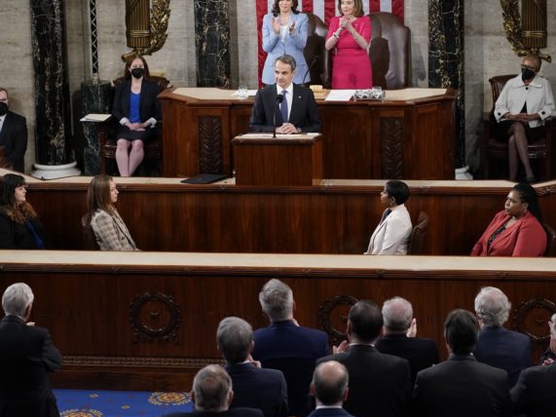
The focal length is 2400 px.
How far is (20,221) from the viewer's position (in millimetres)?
18998

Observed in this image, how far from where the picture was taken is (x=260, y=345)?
500 inches

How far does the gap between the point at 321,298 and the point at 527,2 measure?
11.5 metres

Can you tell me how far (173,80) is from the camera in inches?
1141

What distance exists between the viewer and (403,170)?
74.4 ft

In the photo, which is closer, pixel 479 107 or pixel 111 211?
pixel 111 211

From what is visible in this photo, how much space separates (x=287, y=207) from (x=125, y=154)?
5.83 m

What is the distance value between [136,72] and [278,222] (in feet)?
21.7

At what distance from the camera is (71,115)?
1127 inches

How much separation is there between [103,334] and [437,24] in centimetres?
1084

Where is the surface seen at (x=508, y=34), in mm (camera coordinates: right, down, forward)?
(2657, -2001, 27615)

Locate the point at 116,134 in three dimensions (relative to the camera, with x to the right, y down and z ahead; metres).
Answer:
(-1.75, -0.80, 26.04)

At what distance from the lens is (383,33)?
2724 cm

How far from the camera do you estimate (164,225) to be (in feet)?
66.5

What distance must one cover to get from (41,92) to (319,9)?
11.1 ft

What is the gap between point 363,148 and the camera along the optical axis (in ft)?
74.7

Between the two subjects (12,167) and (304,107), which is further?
(12,167)

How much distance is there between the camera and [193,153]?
23.1m

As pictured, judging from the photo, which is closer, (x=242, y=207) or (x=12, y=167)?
(x=242, y=207)

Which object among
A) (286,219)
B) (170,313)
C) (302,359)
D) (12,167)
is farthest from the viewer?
(12,167)

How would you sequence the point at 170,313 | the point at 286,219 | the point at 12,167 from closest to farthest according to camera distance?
the point at 170,313
the point at 286,219
the point at 12,167

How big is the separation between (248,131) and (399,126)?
144 centimetres

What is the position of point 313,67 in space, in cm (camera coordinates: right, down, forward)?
(40, -162, 2763)
